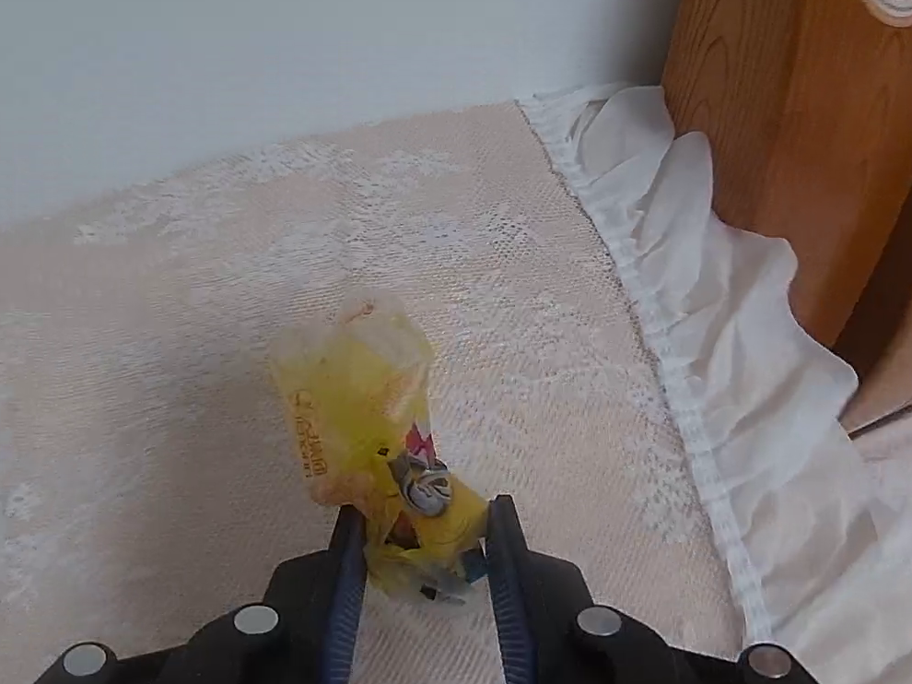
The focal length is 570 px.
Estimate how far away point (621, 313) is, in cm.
23.3
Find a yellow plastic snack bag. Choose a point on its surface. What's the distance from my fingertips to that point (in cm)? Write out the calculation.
Where the fingertips would meet: at (428, 530), depth ≈ 12.9 cm
Yellow plastic snack bag: at (352, 379), depth ≈ 11.2 cm
Forward = object depth - fingertip depth = 11.2 - 12.9 = -1.7 cm
Right of the fingertips ≈ -1.5 cm
Down from the fingertips ≈ -3.5 cm
Total distance = √(forward² + right² + down²) = √((-1.7)² + (-1.5)² + (-3.5)²) = 4.2 cm
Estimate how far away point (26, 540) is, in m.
0.195
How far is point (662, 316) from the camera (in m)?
0.231
